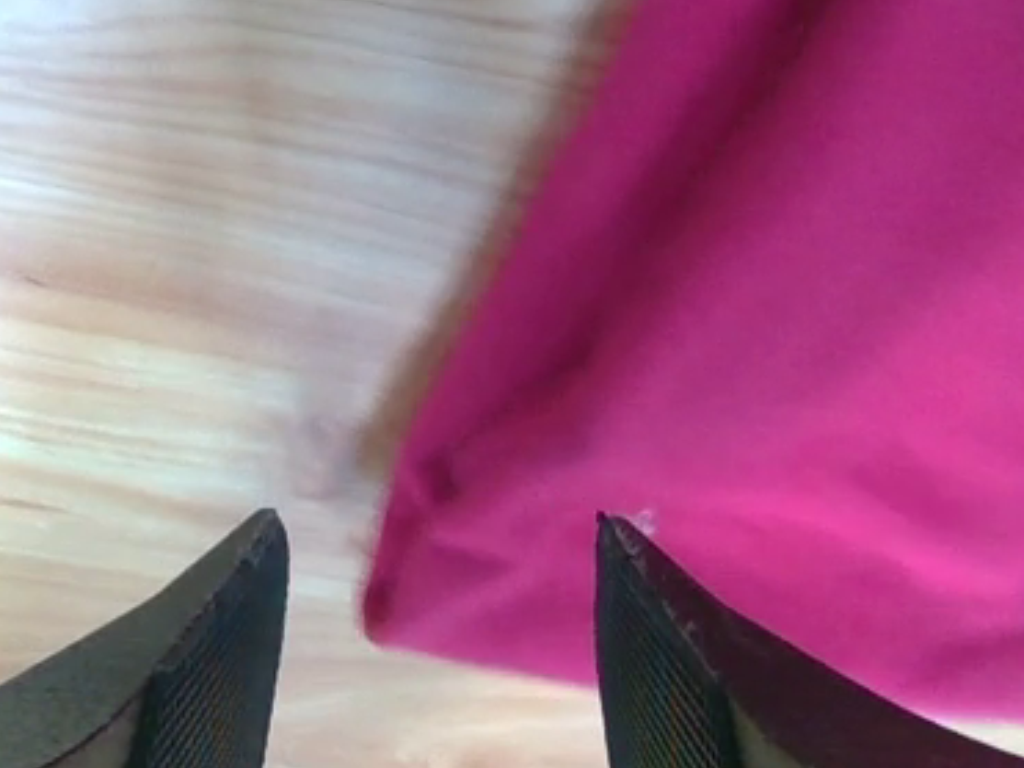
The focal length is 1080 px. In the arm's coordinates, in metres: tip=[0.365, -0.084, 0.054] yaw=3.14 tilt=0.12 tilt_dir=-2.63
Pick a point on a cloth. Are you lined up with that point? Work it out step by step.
Cloth: at (903, 288)
Going straight down, the gripper lands at: (414, 344)
Gap right in the picture ≈ 0.070 m
Gap up in the picture ≈ 0.020 m
Picture right, in the arm's axes = (cos(yaw), sin(yaw)) = (cos(3.14), sin(3.14)) = (-1.000, 0.002)
Picture up, in the arm's axes = (-sin(yaw), cos(yaw)) = (-0.002, -1.000)
Move = gap right × picture right + gap up × picture up = 0.070 × (-1.000, 0.002) + 0.020 × (-0.002, -1.000) = (-0.070, -0.020) m
New position = tip + move = (0.365, -0.084) + (-0.070, -0.020) = (0.295, -0.104) m
Length of the move = √((-0.070)² + (-0.020)²) = 0.073 m
Lined up (within 0.02 m)? 0.073 ≥ 0.02, so no
